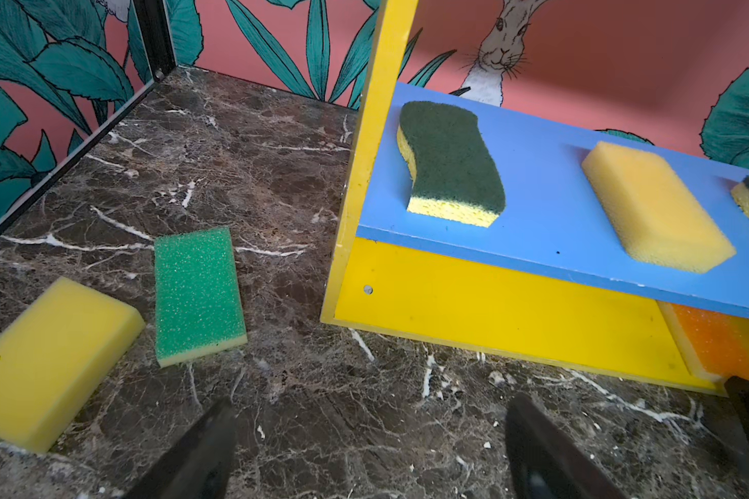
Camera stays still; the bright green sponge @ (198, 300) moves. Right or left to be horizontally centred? right
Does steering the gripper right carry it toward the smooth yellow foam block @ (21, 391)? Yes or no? no
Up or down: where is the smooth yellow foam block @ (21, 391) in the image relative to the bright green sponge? down
